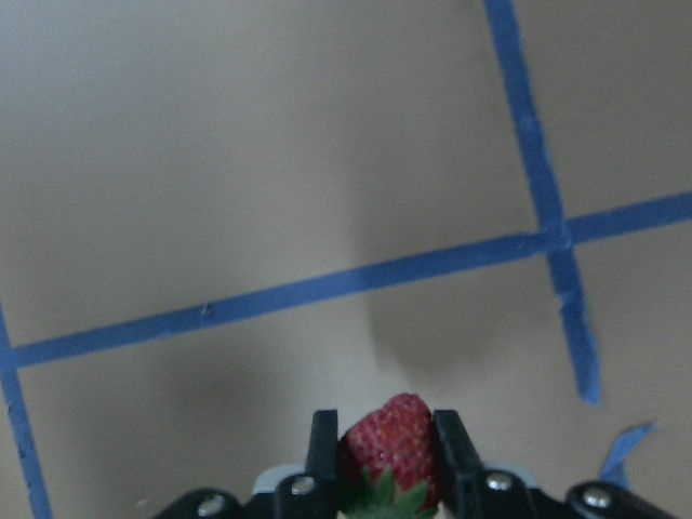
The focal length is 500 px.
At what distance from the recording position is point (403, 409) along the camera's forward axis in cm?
15.2

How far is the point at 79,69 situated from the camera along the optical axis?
0.690 ft

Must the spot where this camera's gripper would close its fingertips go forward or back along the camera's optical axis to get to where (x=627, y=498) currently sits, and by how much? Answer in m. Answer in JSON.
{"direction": "back", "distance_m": 0.056}

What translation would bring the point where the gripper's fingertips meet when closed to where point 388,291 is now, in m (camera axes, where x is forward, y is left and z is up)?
(0.031, -0.004, 0.046)

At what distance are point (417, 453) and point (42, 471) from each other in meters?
0.18

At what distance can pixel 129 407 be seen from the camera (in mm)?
212

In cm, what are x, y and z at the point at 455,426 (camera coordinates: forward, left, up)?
(14.5, -3.1, -4.8)

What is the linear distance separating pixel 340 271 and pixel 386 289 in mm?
19

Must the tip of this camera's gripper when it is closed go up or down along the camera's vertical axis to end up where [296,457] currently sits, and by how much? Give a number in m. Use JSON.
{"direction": "down", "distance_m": 0.021}

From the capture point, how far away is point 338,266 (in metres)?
0.20

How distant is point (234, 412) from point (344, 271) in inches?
2.89

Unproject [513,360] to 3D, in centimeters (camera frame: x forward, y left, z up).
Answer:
(18.5, -6.1, -3.7)

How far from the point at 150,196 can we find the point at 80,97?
0.05 metres

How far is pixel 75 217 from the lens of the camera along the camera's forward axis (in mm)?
213

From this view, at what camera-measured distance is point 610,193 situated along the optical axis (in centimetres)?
17.8

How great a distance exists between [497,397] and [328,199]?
0.10 m

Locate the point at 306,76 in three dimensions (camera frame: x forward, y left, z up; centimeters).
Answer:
(19.4, 1.6, 7.2)

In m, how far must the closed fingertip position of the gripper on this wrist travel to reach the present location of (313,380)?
0.05

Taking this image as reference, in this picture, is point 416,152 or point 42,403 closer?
point 416,152

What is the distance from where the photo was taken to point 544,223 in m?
0.18

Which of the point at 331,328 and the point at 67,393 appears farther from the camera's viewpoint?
the point at 67,393

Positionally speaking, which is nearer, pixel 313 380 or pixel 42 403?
pixel 313 380

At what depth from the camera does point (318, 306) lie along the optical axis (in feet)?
0.65

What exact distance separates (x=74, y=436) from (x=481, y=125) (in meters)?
0.21

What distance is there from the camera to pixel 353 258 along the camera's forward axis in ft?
0.64
